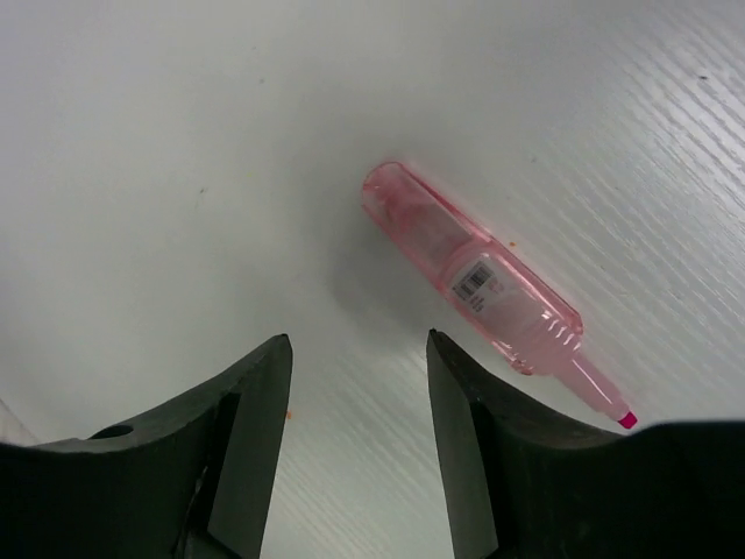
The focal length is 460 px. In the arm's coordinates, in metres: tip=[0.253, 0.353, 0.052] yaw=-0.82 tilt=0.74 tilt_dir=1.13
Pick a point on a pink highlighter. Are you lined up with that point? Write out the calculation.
Pink highlighter: pixel (520, 315)
Where the gripper would land, going straight down: (382, 322)
Error right in the picture ~ 0.049 m
Error up in the picture ~ 0.007 m
Picture right, in the arm's axes = (cos(yaw), sin(yaw)) = (cos(-0.82), sin(-0.82)) = (0.682, -0.731)
Picture up, in the arm's axes = (-sin(yaw), cos(yaw)) = (0.731, 0.682)
Move = error right * picture right + error up * picture up = 0.049 * (0.682, -0.731) + 0.007 * (0.731, 0.682) = (0.039, -0.031) m
Target = tip + move = (0.253, 0.353) + (0.039, -0.031) = (0.292, 0.322) m
Distance to move = sqrt(0.039**2 + (-0.031)**2) = 0.050 m
Lined up (within 0.02 m)? 0.050 >= 0.02, so no
